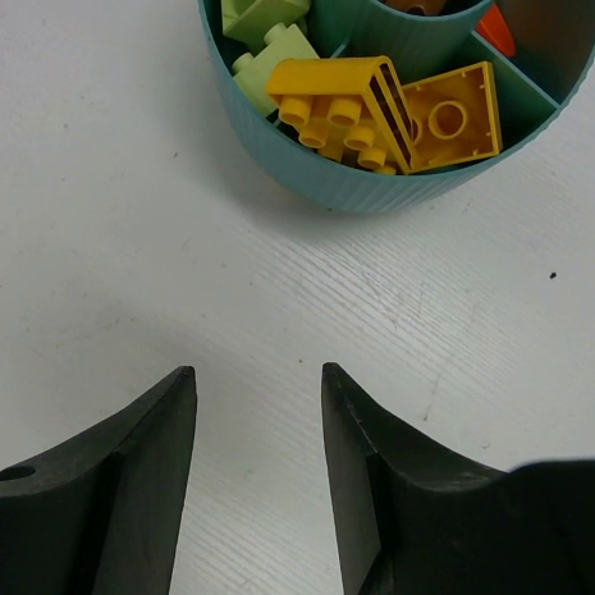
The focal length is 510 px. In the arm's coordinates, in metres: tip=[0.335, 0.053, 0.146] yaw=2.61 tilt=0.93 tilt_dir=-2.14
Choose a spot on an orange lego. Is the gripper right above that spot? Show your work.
Orange lego: at (343, 103)
Spot straight below the gripper: (256, 360)
Gap right in the picture ≈ 0.025 m
Gap up in the picture ≈ 0.078 m
Picture right, in the arm's axes = (cos(yaw), sin(yaw)) = (cos(2.61), sin(2.61)) = (-0.862, 0.507)
Picture up, in the arm's axes = (-sin(yaw), cos(yaw)) = (-0.507, -0.862)
Move = gap right × picture right + gap up × picture up = 0.025 × (-0.862, 0.507) + 0.078 × (-0.507, -0.862) = (-0.061, -0.055) m
New position = tip + move = (0.335, 0.053) + (-0.061, -0.055) = (0.274, -0.002) m
Distance to move = √((-0.061)² + (-0.055)²) = 0.082 m
Lined up (within 0.02 m)? 0.082 ≥ 0.02, so no
